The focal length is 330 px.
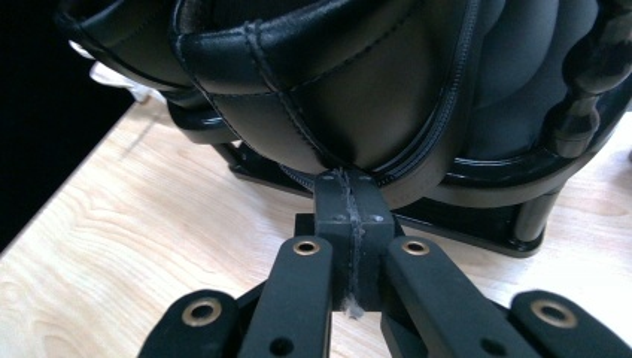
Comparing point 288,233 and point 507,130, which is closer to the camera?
point 507,130

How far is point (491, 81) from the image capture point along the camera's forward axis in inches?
5.32

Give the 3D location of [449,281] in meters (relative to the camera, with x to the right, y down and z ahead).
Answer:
(0.026, 0.020, 0.061)

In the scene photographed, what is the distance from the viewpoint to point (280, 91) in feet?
0.248

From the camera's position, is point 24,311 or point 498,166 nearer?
point 498,166

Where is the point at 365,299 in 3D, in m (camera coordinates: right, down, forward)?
(0.013, 0.031, 0.084)

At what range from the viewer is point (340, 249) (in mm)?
81

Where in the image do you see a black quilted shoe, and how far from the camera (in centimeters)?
(358, 82), 7.9 centimeters

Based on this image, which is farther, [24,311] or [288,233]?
[24,311]

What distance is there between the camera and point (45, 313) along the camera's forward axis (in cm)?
32.6

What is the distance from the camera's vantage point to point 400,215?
23.7 cm

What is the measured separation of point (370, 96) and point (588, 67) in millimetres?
74

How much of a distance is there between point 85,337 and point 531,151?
373 mm

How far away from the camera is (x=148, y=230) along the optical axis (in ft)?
1.106

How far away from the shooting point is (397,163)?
112 millimetres

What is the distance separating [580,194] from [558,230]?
0.101 ft

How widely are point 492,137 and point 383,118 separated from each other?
0.074 m

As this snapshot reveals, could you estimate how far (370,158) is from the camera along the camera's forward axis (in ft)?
0.352
